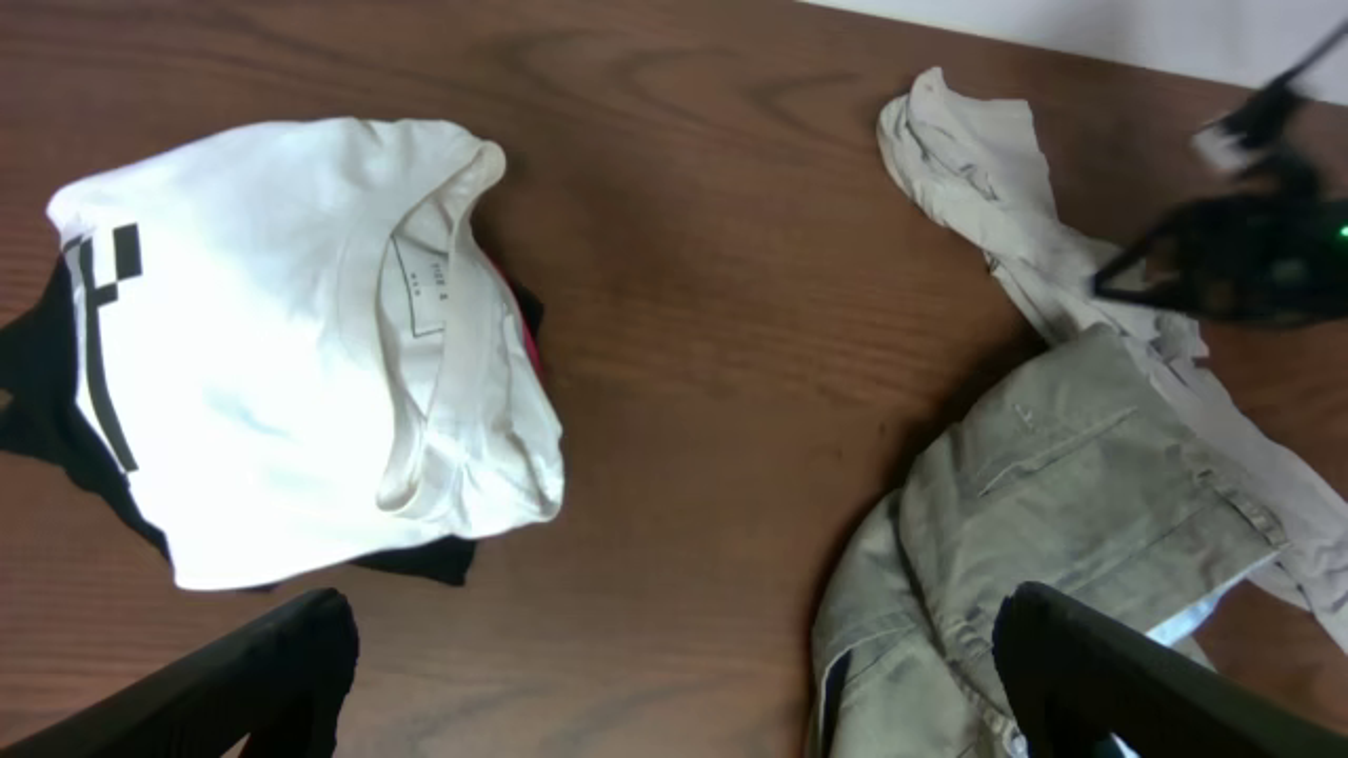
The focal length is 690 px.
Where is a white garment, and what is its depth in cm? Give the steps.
Pixel: (333, 420)
Edge pixels: (257, 124), (349, 559)
Size in pixels = √((349 − 257)² + (559 − 124)²) = 445 px
Actual size ≈ 20.3 cm
Depth = focal length × actual size ÷ size in pixels = 690 × 20.3 ÷ 445 = 31.5 cm
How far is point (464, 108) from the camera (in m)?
0.49
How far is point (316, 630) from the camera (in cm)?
8.5
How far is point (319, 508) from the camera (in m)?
0.30
